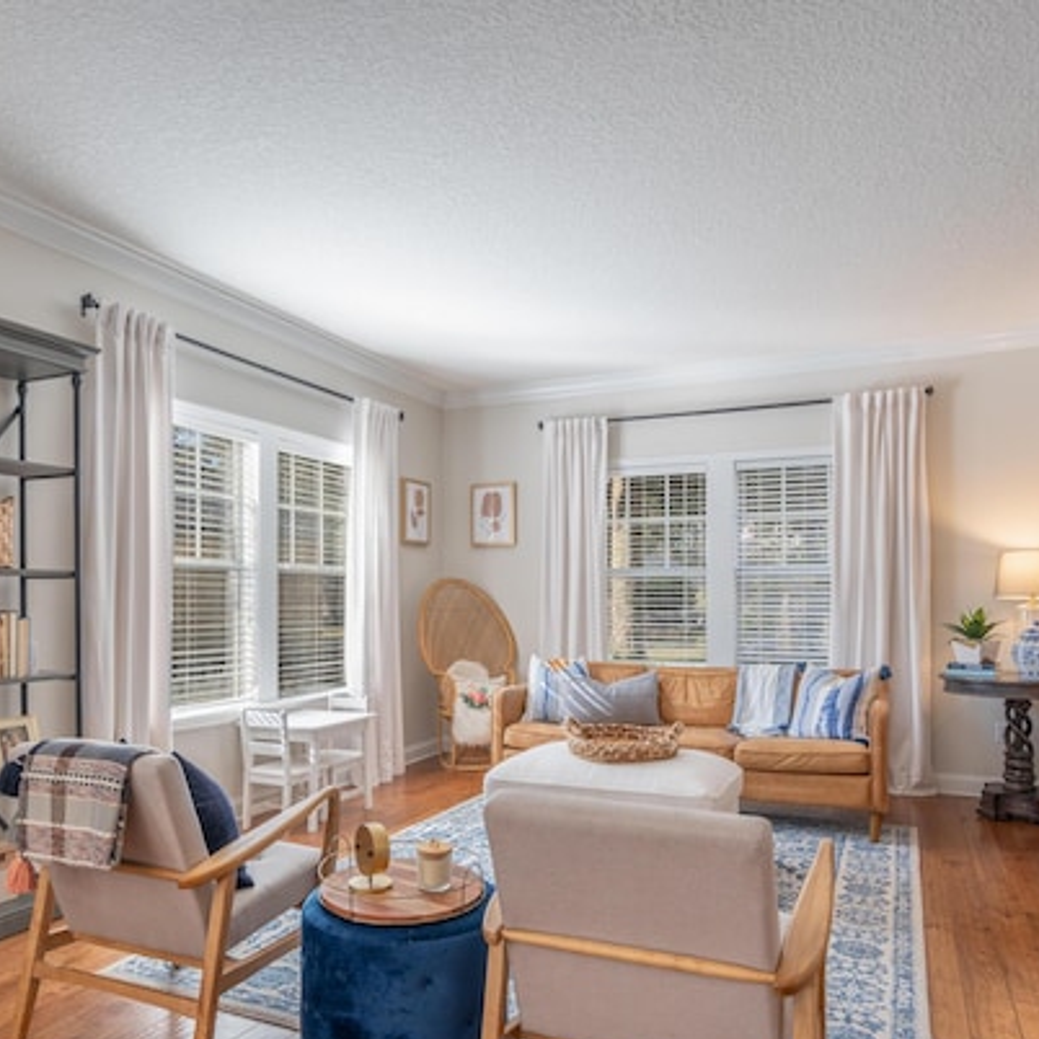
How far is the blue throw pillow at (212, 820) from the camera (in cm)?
253.7
